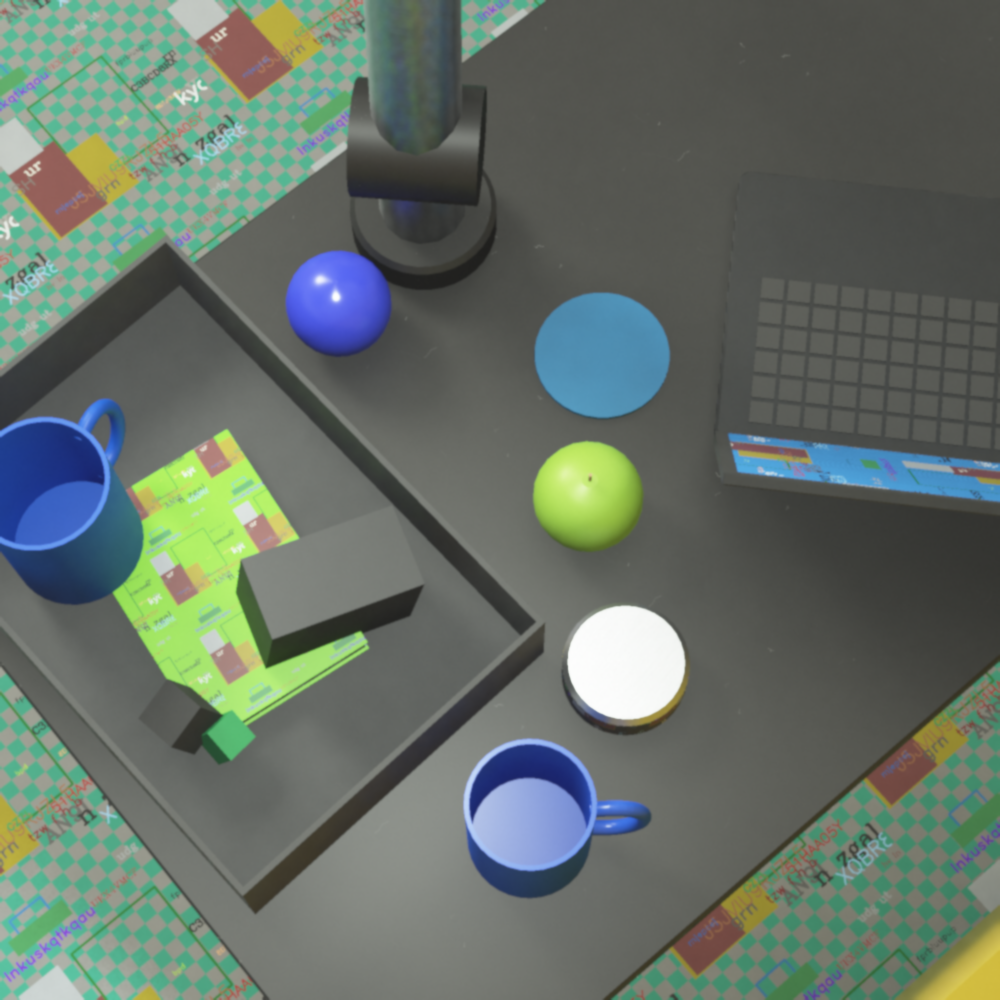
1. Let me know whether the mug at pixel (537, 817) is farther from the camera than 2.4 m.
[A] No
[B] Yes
A
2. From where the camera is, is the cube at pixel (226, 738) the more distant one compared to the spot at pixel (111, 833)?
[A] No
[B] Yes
A
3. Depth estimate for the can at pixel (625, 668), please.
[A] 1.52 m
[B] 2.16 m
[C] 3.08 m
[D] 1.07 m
A
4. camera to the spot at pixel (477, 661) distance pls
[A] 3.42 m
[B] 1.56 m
B
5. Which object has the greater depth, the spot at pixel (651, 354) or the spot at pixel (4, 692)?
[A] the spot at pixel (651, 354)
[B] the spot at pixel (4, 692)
B
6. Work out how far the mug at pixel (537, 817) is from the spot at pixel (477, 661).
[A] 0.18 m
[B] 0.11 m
B
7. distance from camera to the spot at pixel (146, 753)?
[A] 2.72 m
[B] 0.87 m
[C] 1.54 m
C
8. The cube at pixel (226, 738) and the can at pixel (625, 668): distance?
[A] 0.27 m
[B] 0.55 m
A
